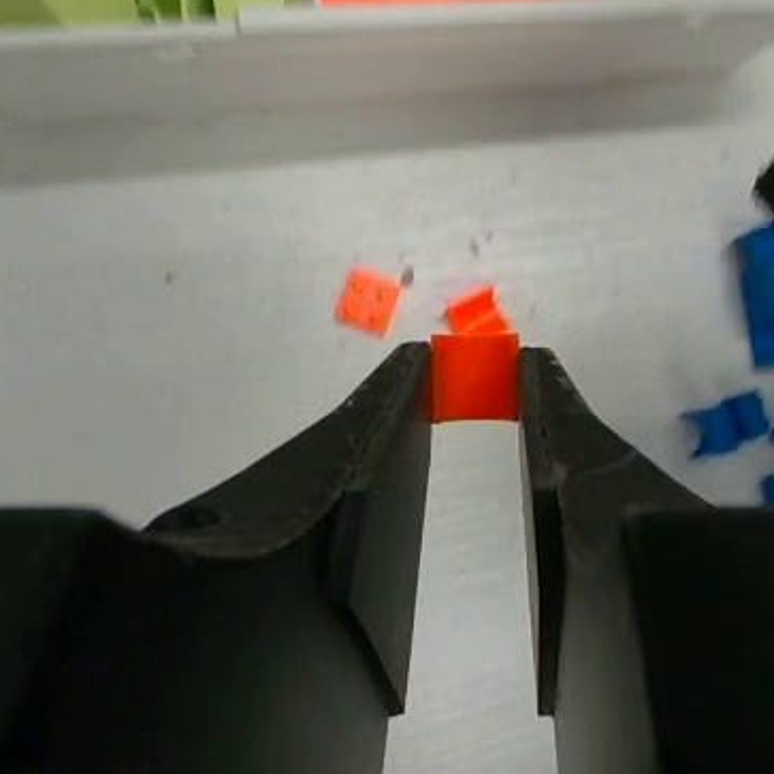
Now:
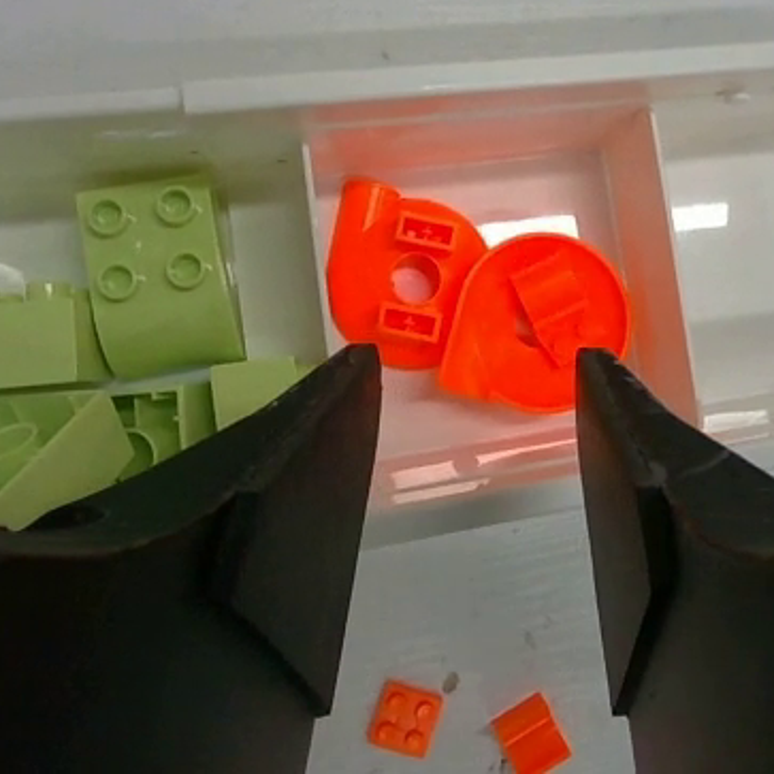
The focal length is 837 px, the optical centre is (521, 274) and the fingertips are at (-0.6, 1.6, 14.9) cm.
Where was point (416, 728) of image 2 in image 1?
[377, 311]
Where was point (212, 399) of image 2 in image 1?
out of view
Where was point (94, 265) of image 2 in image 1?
out of view
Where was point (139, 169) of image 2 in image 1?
out of view
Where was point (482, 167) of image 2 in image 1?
out of view
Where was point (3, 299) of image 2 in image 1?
out of view
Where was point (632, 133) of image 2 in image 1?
out of view
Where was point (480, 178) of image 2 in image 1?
out of view
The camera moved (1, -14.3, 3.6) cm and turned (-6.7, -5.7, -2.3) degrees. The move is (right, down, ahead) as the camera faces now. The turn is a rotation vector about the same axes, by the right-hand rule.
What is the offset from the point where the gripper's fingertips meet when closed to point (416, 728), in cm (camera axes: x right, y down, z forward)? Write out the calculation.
Match in image 1: (377, 311)
Lens distortion: small
With the camera's turn undone = (377, 311) rotated by (6.7, 5.7, 2.3) degrees = (462, 209)
Shift in y = 209 - 728 = -519 px
Pixels from centre = 209 - 274 = -65 px
Depth = (focal length * move down - pixels from centre * move ahead) / shift = (837 * (-14.3) - (-65) * 3.6) / (-519) = (-11969.1 - (-234)) / (-519) = -11735.1 / (-519) = 22.6 cm
Right of the camera = (x - centre x) * depth / focal length = (416 - 521) * 22.6 / 837 = -2.8 cm
Down from the camera = (y - centre y) * depth / focal length = (728 - 274) * 22.6 / 837 = 12.3 cm
Offset = (right, down, depth) - fingertips = (-2.8, 12.3, 22.6) - (-0.6, 1.6, 14.9) = (-2.2, 10.7, 7.7) cm
Would the fingertips close on that exact spot? no
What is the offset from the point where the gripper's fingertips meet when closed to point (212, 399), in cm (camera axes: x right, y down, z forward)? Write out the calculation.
Match in image 1: out of view, so can't triangulate
Depth by eye ≈ 18.9 cm
Right of the camera = (x - centre x) * depth / focal length = (212 - 521) * 18.9 / 837 = -7.0 cm
Down from the camera = (y - centre y) * depth / focal length = (399 - 274) * 18.9 / 837 = 2.8 cm
Offset = (right, down, depth) - fingertips = (-7.0, 2.8, 18.9) - (-0.6, 1.6, 14.9) = (-6.4, 1.2, 4.0) cm
Would the fingertips close on that exact spot? no
